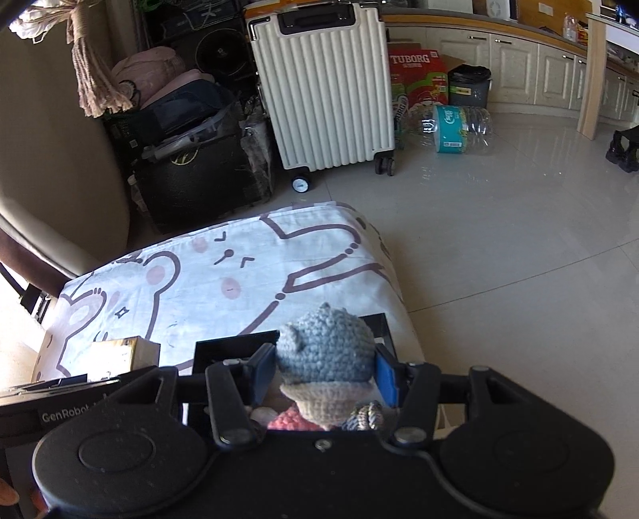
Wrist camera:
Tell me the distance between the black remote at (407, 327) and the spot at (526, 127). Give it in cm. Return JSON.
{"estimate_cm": null}
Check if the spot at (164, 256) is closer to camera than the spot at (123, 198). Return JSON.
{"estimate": true}
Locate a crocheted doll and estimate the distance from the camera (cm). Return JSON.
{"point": [328, 363], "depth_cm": 11.6}
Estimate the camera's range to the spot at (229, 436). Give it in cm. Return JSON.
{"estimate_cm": 5.4}
